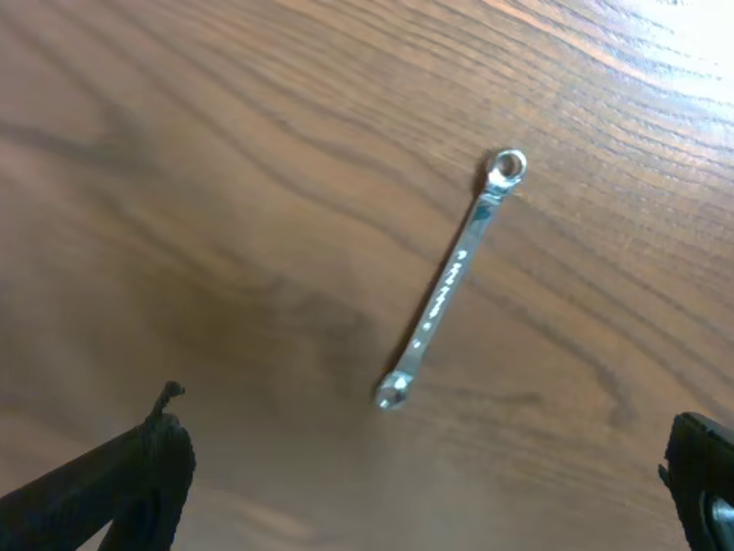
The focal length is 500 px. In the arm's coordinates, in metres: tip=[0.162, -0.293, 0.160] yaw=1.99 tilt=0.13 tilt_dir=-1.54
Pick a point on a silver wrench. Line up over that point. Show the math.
Silver wrench: pixel (506, 166)
Spot straight below the gripper: (466, 220)
Gap right in the picture ≈ 0.018 m
Gap up in the picture ≈ 0.027 m
Picture right, in the arm's axes = (cos(yaw), sin(yaw)) = (cos(1.99), sin(1.99)) = (-0.407, 0.913)
Picture up, in the arm's axes = (-sin(yaw), cos(yaw)) = (-0.913, -0.407)
Move = gap right · picture right + gap up · picture up = 0.018 · (-0.407, 0.913) + 0.027 · (-0.913, -0.407) = (-0.032, 0.005) m
New position = tip + move = (0.162, -0.293) + (-0.032, 0.005) = (0.130, -0.288) m
Length of the move = √((-0.032)² + 0.005²) = 0.032 m
Lined up before the move (within 0.02 m)? 0.032 ≥ 0.02, so no
